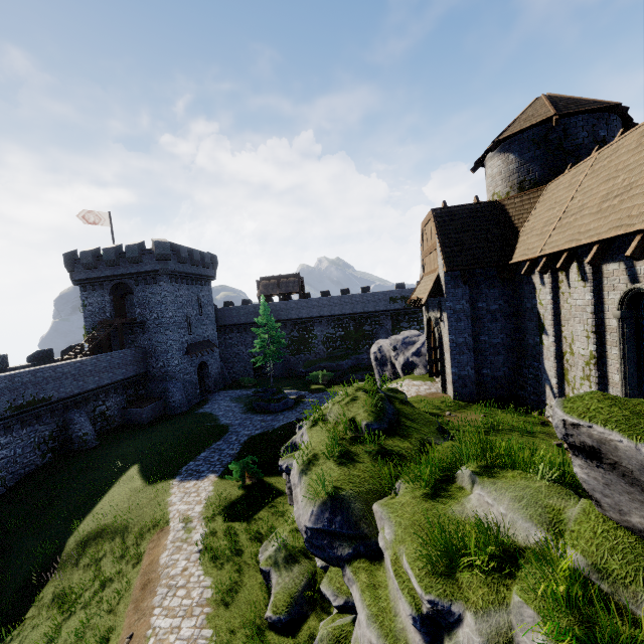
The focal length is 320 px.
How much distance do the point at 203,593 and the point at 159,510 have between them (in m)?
6.88

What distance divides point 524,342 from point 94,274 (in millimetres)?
37522

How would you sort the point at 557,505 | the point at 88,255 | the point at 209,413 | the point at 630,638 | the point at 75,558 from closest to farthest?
the point at 630,638 < the point at 557,505 < the point at 75,558 < the point at 209,413 < the point at 88,255

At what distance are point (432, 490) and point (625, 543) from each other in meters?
3.24

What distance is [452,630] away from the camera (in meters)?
4.60

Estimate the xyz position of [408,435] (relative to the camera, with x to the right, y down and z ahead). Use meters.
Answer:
(2.63, 3.46, 9.85)

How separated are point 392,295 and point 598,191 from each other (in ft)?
108

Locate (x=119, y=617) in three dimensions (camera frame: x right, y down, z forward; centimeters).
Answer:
(-692, 1007, 1098)

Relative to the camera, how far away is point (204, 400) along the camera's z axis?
35406mm

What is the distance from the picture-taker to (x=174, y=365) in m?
32.8

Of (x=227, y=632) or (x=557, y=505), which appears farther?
(x=227, y=632)

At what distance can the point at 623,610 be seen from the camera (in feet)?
11.3

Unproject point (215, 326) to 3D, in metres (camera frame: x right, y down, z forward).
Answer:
(-13.82, 0.59, 41.91)

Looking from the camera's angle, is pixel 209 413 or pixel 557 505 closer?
pixel 557 505

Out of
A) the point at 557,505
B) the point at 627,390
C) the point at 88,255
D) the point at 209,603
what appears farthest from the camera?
the point at 88,255

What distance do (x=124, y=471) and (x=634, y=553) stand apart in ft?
79.7

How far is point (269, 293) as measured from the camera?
148 ft

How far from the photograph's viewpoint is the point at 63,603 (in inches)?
495

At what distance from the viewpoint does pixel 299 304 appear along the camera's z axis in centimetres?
4428

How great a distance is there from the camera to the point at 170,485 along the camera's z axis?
17.8 metres

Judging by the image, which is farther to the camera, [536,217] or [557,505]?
[536,217]

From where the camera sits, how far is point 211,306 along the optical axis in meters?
41.3

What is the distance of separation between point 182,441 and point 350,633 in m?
20.3
